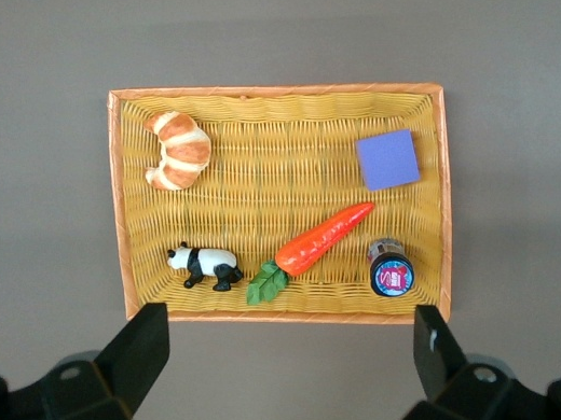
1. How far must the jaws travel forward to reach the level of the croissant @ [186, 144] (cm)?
34.8 cm
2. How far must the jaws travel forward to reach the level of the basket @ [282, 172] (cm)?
39.0 cm
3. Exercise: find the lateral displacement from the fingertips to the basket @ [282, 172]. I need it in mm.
left by 37 mm
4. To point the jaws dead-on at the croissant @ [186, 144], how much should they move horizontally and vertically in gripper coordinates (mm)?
left by 149 mm / up by 64 mm
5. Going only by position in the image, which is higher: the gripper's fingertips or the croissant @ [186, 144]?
the croissant @ [186, 144]
